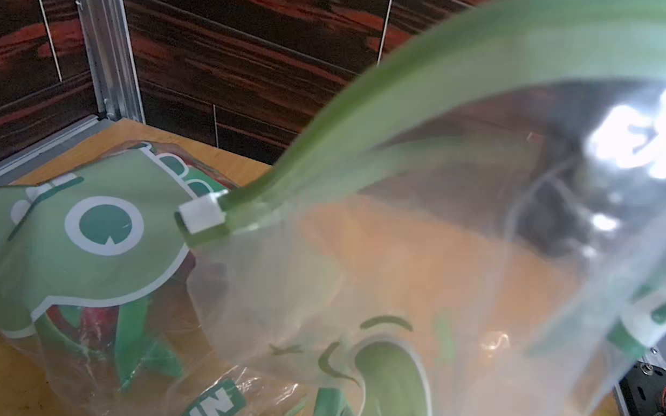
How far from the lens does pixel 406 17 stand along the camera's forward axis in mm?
457

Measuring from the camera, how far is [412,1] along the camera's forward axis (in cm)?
44.6

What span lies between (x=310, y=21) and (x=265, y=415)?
42.9 cm

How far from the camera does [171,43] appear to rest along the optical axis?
1.872 ft

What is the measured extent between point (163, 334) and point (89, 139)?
0.366 meters

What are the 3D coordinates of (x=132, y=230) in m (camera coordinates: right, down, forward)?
(-0.141, 0.017, 0.297)

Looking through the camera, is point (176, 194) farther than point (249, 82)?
No

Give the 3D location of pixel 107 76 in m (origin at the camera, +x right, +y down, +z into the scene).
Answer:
(-0.299, -0.166, 0.585)

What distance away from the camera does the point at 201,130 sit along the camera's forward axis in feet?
2.069

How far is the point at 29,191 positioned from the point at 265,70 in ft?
1.065

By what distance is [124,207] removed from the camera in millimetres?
304

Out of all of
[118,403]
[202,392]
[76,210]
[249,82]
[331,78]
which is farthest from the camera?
[249,82]

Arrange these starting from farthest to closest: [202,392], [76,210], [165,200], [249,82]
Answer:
[249,82], [165,200], [76,210], [202,392]

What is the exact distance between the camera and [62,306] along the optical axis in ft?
0.847

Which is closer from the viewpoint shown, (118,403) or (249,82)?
(118,403)

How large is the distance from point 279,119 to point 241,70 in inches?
3.02

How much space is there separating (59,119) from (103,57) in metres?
0.095

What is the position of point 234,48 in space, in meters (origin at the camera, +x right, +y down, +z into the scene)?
(-0.125, -0.200, 0.545)

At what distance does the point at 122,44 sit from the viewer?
0.571 metres

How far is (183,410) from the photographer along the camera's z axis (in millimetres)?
262

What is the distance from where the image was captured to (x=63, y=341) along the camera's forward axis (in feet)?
0.828

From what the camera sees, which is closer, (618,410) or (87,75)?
(618,410)
